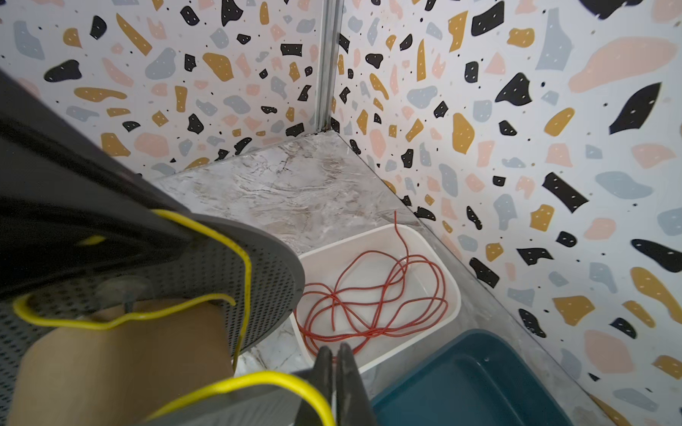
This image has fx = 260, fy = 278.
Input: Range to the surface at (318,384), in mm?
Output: 73
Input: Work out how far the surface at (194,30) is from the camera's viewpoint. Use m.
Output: 0.450
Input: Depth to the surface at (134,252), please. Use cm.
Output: 8.7
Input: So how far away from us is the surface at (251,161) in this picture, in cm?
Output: 57.9
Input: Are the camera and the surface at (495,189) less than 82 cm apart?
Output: yes
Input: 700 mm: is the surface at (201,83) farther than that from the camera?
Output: no
